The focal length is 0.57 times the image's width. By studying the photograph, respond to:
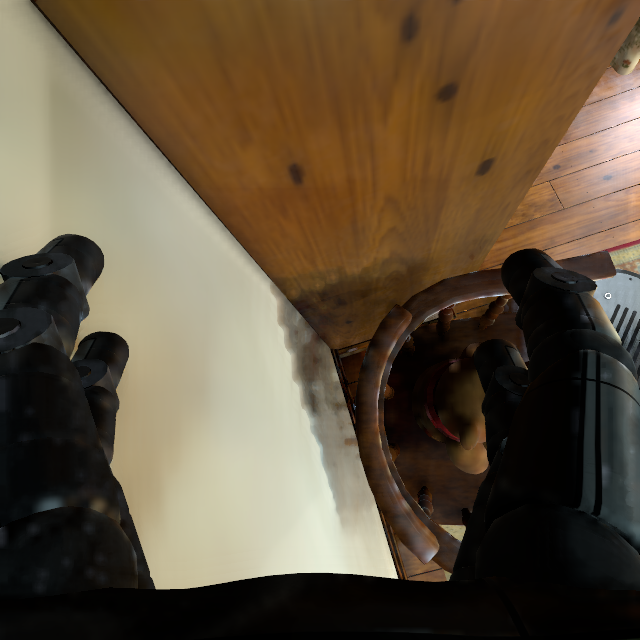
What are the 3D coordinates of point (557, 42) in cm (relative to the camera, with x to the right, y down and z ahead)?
(21.6, -25.2, 34.2)

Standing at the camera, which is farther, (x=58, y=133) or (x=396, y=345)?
(x=396, y=345)

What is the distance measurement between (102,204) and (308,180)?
0.833 feet

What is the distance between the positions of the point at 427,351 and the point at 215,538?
2.670 ft

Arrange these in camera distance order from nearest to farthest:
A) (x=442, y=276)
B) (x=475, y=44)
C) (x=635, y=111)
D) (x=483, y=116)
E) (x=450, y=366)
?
(x=475, y=44), (x=483, y=116), (x=450, y=366), (x=442, y=276), (x=635, y=111)

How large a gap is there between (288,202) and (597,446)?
441 mm

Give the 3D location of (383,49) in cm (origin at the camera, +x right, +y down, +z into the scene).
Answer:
(5.1, -21.6, 30.0)

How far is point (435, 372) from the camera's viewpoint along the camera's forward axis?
746mm

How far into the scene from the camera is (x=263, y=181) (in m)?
0.408

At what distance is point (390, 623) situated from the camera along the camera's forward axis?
0.030 m

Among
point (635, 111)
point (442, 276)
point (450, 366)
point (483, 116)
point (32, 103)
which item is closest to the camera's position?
point (32, 103)

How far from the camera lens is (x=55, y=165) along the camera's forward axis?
0.189 m

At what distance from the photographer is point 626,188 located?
4.716 feet

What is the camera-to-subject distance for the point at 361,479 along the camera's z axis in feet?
3.392

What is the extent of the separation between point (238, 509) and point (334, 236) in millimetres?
408

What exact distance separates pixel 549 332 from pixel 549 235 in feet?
5.328

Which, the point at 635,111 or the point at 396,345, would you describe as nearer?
the point at 396,345

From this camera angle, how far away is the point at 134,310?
0.712 ft

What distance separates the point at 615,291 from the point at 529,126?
93.5 centimetres

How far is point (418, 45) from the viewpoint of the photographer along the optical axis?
305mm

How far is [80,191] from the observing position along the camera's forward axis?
0.203 metres

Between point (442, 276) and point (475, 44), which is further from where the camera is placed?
point (442, 276)

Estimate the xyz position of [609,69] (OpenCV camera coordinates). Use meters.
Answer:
(1.204, -1.042, 1.565)
